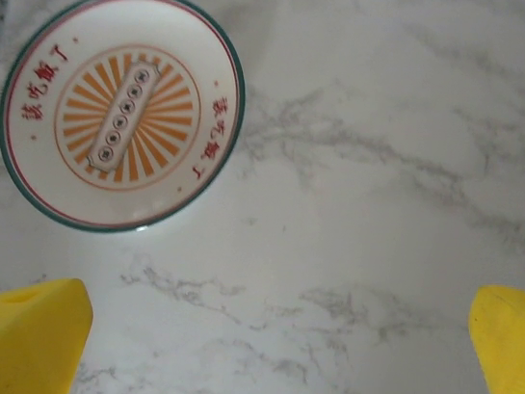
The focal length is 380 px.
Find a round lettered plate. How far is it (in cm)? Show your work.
Pixel: (124, 95)
Edge pixels: (30, 201), (211, 19)
Apparent size = √((211 − 30)² + (201 − 19)²) = 257 px
Actual size ≈ 19.7 cm
Distance = focal length × actual size ÷ apparent size = 380 × 19.7 ÷ 257 = 29.1 cm
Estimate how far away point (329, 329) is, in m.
0.271
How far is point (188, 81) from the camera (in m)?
0.309
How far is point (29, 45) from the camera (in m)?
0.307
